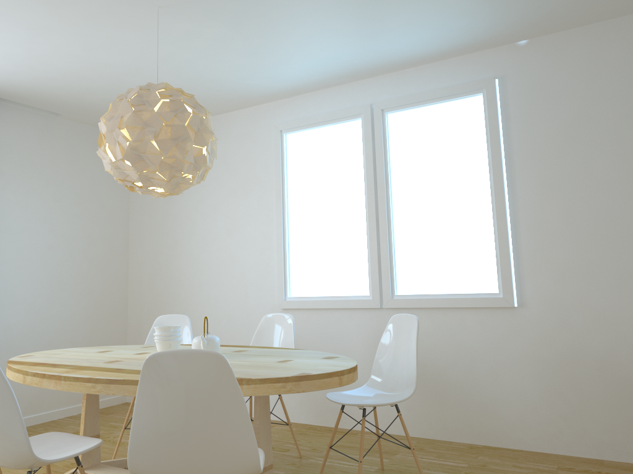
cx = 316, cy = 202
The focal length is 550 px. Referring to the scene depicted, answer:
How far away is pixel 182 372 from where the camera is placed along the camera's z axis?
1693mm

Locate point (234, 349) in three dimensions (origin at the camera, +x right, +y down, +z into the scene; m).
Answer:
(-0.48, 0.86, 3.22)

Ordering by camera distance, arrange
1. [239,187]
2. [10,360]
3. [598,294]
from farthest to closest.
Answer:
[239,187]
[598,294]
[10,360]

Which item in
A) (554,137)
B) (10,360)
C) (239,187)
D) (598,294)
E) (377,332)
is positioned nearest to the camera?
(10,360)

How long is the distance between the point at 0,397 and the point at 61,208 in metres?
3.34

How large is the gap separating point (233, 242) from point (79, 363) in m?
2.23

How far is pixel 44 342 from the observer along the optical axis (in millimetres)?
4735

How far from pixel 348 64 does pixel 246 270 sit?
197 cm

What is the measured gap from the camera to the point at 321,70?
4.18 meters

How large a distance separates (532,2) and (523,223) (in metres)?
1.39

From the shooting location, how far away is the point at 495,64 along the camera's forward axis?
385cm

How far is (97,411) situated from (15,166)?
250cm

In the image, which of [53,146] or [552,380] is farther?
[53,146]

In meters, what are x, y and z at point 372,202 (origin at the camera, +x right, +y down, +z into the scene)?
(0.43, 0.00, 4.18)

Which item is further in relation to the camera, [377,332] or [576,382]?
[377,332]

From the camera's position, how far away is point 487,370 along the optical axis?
3.65 meters

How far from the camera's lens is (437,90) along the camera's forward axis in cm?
400

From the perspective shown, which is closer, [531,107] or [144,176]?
[144,176]

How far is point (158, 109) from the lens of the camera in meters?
2.78

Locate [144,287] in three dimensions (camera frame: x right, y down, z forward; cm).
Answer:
(-170, 84, 543)

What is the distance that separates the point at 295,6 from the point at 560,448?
10.3ft

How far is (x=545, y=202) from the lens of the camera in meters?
3.58

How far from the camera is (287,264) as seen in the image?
4551mm
